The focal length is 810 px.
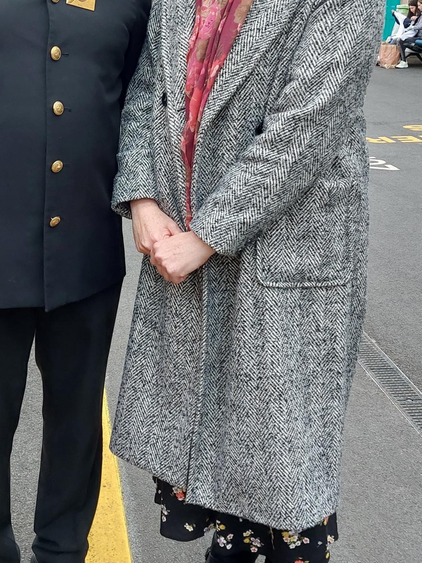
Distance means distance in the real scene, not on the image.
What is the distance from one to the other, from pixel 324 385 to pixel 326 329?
0.14 meters

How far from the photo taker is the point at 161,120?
1821 mm

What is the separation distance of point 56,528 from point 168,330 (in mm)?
644

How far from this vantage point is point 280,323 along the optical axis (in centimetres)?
178

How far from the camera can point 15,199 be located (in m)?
1.78

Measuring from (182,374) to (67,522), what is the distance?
0.55 meters

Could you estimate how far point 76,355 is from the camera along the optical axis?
6.57 ft

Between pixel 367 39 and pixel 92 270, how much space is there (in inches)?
31.8

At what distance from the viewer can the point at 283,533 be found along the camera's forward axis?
2.01 metres

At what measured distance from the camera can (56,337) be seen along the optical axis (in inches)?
77.5

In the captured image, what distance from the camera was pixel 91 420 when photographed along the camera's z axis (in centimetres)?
210

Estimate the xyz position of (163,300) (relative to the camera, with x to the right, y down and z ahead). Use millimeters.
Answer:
(-115, 44, 1950)

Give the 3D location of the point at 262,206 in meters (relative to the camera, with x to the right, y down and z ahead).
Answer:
(0.11, -0.16, 1.67)

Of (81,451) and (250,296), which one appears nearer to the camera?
(250,296)

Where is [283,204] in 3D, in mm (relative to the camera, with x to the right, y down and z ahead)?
(149, -162, 1686)

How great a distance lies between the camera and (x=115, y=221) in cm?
199

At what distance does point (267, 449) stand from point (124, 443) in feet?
1.34

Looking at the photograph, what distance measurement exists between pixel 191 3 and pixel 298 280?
0.67m

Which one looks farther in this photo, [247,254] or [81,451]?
[81,451]

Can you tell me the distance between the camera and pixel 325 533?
80.4 inches
